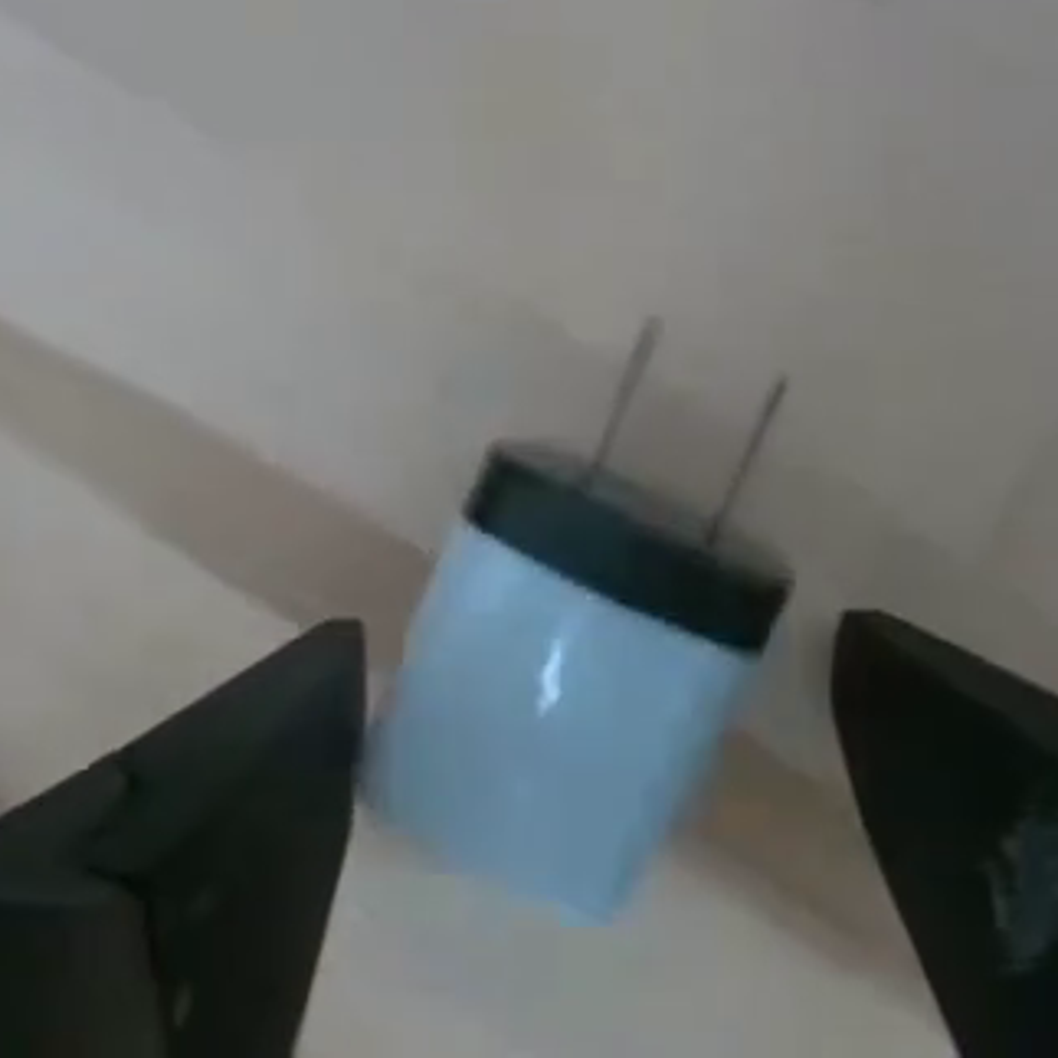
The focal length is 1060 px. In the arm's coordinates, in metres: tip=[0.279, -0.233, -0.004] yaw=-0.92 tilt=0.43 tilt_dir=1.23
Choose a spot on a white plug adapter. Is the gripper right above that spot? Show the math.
White plug adapter: at (581, 709)
Spot straight below the gripper: (613, 663)
Error right in the picture ≈ 0.000 m
Error up in the picture ≈ 0.000 m
Picture right, in the arm's axes = (cos(yaw), sin(yaw)) = (cos(-0.92), sin(-0.92)) = (0.606, -0.796)
Picture up, in the arm's axes = (-sin(yaw), cos(yaw)) = (0.796, 0.606)
Move = error right · picture right + error up · picture up = 0.000 · (0.606, -0.796) + 0.000 · (0.796, 0.606) = (0.000, 0.000) m
New position = tip + move = (0.279, -0.233) + (0.000, 0.000) = (0.279, -0.233) m
Length of the move = √(0.000² + 0.000²) = 0.000 m
Lined up (within 0.02 m)? 0.000 < 0.02, so yes
